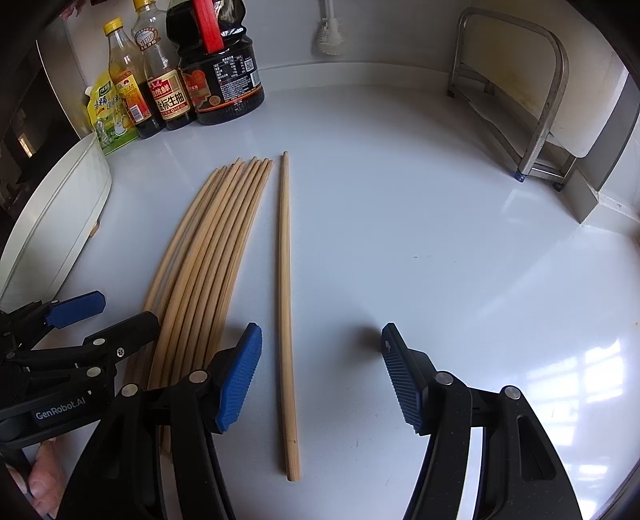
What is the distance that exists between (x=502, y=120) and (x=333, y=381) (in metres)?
0.342

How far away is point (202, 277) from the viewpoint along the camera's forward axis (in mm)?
146

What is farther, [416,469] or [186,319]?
[186,319]

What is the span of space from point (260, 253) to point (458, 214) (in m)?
0.146

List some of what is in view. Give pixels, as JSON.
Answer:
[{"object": "metal rack", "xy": [521, 92]}, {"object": "brush", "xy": [329, 35]}]

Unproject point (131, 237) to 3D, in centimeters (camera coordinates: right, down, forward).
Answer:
(-18.0, -3.3, 18.0)

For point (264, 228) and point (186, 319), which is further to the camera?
point (264, 228)

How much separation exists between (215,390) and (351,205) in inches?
5.69

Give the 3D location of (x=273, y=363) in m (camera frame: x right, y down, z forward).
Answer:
(-0.025, 0.049, 0.123)

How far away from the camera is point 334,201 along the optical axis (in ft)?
0.567

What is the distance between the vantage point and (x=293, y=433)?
0.103 m

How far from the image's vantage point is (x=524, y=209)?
0.160 meters

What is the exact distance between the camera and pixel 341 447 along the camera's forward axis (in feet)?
0.327

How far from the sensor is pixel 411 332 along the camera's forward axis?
125 mm

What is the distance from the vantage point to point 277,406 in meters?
0.112

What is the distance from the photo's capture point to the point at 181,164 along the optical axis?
0.737ft

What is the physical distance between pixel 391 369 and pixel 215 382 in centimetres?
7.3

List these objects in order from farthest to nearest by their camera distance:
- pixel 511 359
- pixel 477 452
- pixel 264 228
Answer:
pixel 264 228 → pixel 511 359 → pixel 477 452
